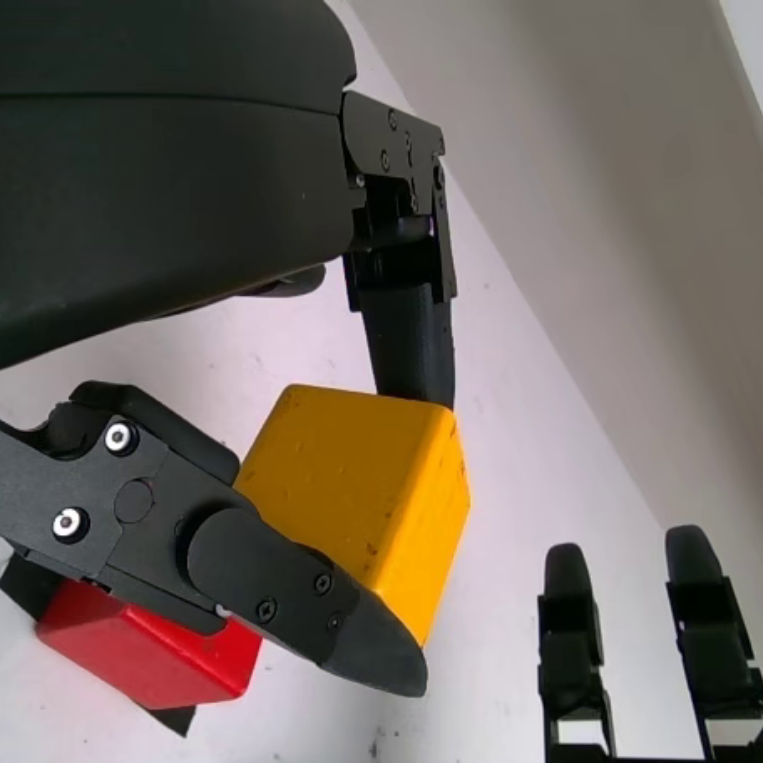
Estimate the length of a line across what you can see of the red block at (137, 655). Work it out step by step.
Actual span ~ 6.4 cm
Opposite edges: (35, 630), (250, 684)
Span in the image = sqrt((250 - 35)**2 + (684 - 630)**2) = 222 px
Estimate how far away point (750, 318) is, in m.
0.538
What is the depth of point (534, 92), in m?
0.473
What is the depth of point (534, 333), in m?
0.584
